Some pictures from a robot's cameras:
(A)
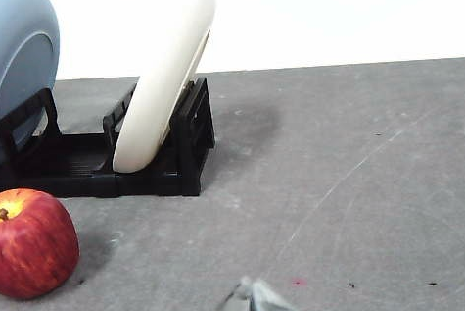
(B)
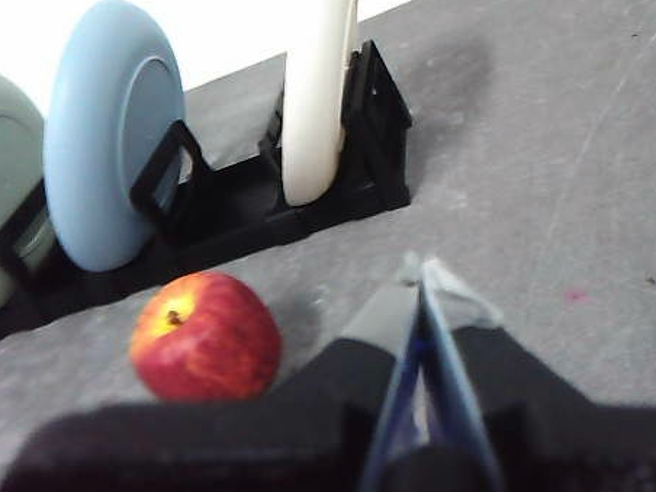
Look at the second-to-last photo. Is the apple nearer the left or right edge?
left

